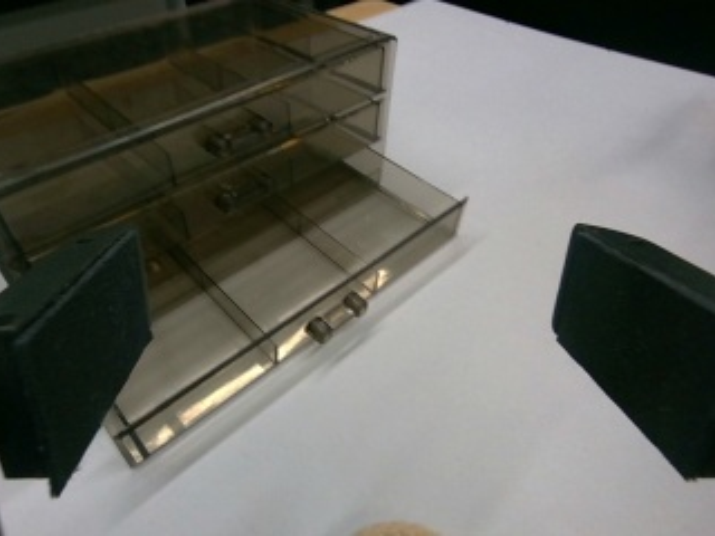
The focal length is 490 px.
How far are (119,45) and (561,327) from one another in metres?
0.306

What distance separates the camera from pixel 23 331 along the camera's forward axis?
0.058 meters

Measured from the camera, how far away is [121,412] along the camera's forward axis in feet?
0.705

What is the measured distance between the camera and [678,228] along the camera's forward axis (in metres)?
0.339

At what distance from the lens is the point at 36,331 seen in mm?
59

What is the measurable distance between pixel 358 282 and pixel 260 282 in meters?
0.062

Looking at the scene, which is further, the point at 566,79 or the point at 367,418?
the point at 566,79

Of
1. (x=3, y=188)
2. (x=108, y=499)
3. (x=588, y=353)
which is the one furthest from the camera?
(x=108, y=499)

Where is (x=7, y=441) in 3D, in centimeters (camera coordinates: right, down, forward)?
(-4.7, 2.3, 6.1)

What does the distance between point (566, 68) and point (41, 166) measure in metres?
0.515

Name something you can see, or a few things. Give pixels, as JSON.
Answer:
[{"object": "drawer", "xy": [291, 302]}]

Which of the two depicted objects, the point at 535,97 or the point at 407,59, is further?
the point at 407,59

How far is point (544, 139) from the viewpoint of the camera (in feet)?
1.371

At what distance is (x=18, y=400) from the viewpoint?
0.059 metres

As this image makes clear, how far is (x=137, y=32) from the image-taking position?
0.294m

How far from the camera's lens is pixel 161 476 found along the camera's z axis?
0.201m

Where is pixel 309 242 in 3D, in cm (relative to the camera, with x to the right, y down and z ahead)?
(-3.1, -1.6, 30.6)

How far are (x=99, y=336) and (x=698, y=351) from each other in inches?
3.49
